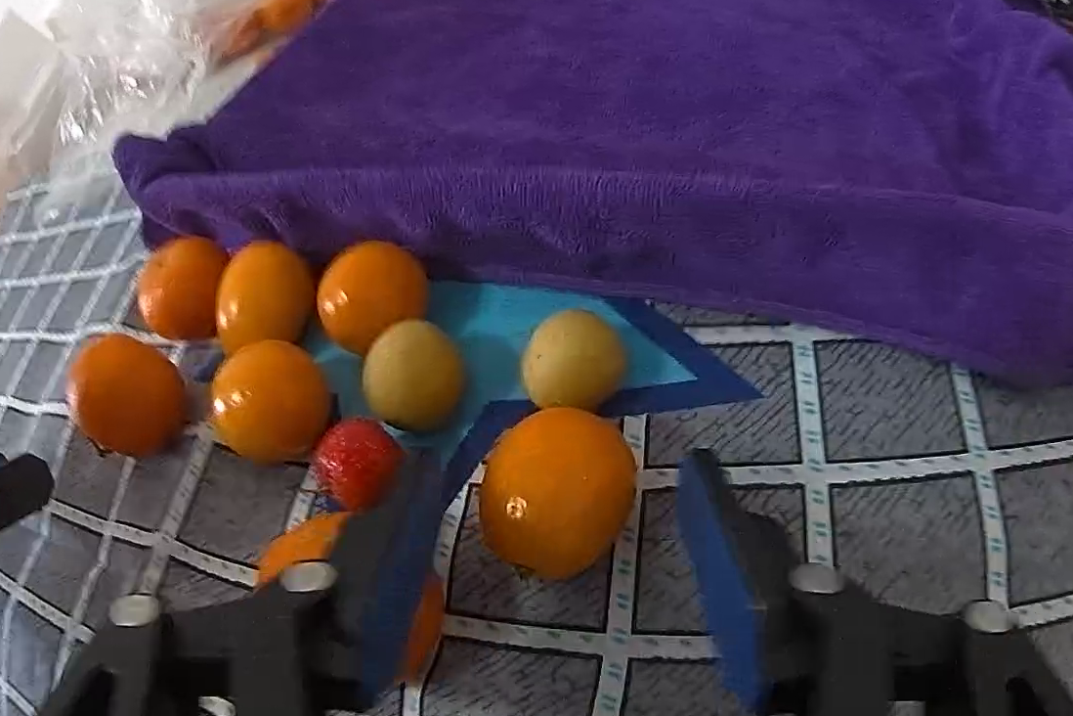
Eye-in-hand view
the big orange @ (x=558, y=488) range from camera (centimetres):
10.9
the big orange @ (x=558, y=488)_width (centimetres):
3.0
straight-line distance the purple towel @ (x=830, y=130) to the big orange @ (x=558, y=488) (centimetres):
15.4
